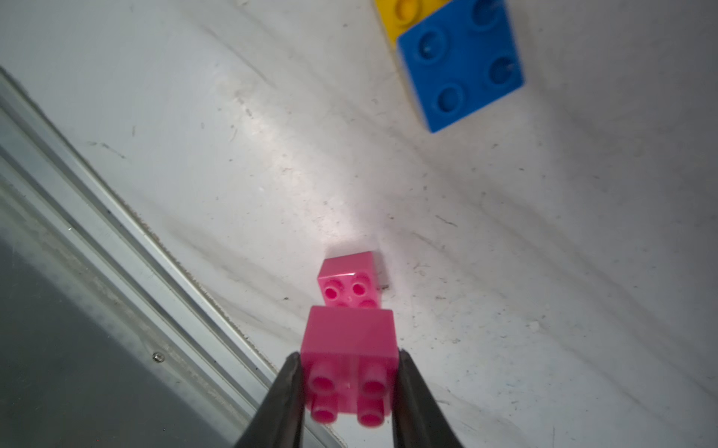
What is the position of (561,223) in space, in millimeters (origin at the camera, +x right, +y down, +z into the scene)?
(113, 0, 134)

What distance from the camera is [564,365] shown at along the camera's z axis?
0.17 metres

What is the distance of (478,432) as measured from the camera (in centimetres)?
20.3

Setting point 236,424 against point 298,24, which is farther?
point 236,424

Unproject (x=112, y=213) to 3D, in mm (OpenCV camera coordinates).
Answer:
(-153, -6, 164)

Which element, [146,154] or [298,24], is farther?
[146,154]

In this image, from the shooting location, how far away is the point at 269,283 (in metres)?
0.17

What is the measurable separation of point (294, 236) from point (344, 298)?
0.05 metres

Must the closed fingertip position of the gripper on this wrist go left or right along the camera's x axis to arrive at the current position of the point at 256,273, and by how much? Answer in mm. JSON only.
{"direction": "left", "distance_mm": 62}

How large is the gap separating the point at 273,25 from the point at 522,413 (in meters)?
0.28

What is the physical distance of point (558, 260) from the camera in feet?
0.46

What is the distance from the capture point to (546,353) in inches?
6.55

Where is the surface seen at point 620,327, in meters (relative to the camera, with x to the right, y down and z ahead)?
(0.166, 0.059, 0.153)

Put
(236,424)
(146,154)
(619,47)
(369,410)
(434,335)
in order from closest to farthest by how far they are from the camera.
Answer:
(369,410) → (619,47) → (146,154) → (434,335) → (236,424)

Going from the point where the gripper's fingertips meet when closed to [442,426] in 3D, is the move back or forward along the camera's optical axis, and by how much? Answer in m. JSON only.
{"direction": "back", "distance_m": 0.039}

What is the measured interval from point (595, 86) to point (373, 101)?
0.10 metres

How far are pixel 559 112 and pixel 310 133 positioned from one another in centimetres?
11.7

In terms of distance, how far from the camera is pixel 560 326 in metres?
0.16

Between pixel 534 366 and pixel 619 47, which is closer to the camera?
pixel 619 47

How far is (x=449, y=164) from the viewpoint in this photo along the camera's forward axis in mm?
129

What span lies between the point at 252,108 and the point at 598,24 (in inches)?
6.10

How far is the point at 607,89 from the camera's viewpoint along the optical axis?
110 millimetres

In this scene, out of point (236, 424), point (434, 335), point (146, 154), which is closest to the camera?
point (146, 154)

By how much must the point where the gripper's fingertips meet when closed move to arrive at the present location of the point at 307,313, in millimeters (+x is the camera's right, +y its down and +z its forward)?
(-29, 8, 80)

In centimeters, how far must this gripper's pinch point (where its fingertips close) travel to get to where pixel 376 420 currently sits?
1.9

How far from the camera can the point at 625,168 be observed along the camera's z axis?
0.12 m

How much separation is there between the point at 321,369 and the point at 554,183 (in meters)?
0.14
